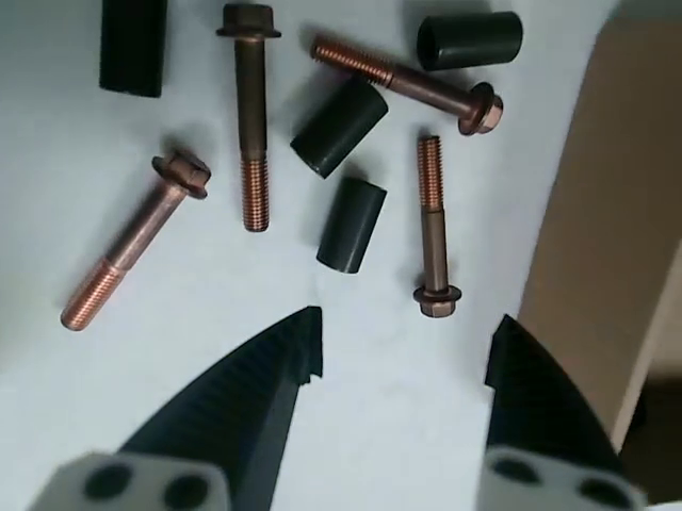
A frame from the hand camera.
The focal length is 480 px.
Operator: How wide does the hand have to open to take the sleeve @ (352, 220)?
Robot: About 17 mm
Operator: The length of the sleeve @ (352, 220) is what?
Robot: About 35 mm
